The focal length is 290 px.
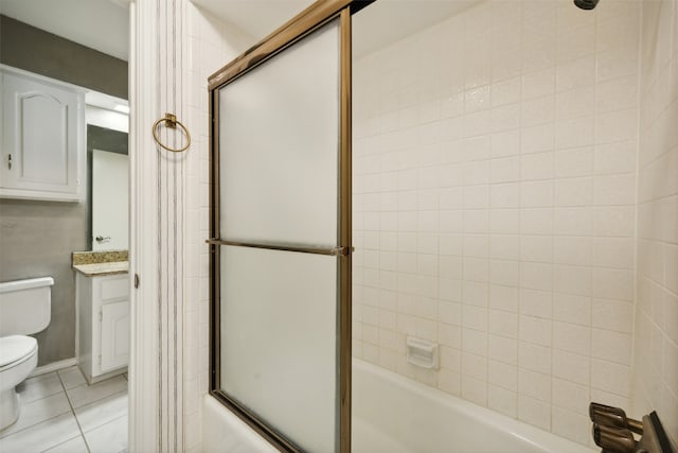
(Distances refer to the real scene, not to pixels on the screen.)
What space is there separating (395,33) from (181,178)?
1.36 metres

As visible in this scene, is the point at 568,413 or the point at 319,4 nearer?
the point at 319,4

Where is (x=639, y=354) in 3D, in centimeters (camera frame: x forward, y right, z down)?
(93, 98, 42)

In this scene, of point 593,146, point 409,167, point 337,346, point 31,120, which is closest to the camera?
point 337,346

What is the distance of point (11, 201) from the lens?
2.06 meters

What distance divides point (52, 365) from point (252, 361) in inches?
89.1

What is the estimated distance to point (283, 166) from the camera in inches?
41.2

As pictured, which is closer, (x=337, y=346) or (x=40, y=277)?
(x=337, y=346)

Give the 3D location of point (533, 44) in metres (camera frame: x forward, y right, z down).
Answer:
(1.22, 0.83, -0.77)

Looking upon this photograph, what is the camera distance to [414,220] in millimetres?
1609

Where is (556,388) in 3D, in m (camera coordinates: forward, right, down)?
(1.16, 0.88, 0.66)

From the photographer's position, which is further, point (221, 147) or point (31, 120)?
point (31, 120)

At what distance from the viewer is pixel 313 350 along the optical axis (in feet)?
3.06

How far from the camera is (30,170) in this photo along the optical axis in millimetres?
2057

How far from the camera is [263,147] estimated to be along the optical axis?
3.70 feet

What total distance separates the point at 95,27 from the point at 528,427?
133 inches

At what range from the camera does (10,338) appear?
1.84 m

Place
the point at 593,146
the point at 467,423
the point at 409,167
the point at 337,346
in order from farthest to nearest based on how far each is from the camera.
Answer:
the point at 409,167 > the point at 467,423 > the point at 593,146 > the point at 337,346

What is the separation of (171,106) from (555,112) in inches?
63.5

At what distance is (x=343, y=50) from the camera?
0.82m

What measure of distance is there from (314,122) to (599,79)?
1.10m

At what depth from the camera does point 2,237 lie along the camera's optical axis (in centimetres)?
203

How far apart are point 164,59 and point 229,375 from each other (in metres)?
1.40
